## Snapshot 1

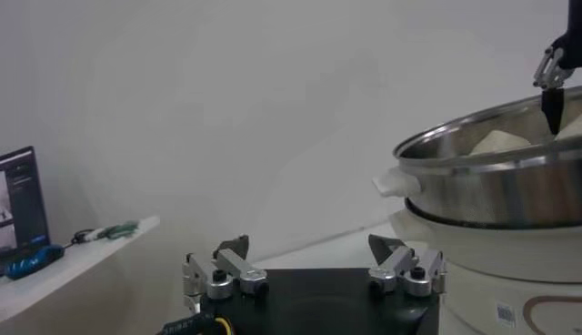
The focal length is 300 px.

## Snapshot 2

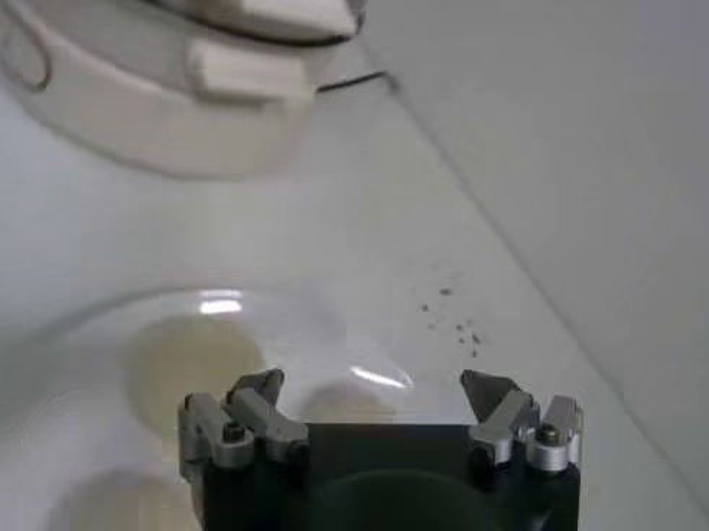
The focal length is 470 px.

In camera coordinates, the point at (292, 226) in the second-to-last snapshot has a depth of 0.760 m.
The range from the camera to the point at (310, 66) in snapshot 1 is 0.693 m.
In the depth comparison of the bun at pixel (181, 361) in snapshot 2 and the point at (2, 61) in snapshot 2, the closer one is the bun at pixel (181, 361) in snapshot 2.
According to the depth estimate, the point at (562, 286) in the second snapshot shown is 0.556 m from the camera.
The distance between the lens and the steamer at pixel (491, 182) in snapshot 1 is 0.261 m.
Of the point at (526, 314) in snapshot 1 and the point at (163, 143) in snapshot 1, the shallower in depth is the point at (526, 314) in snapshot 1.
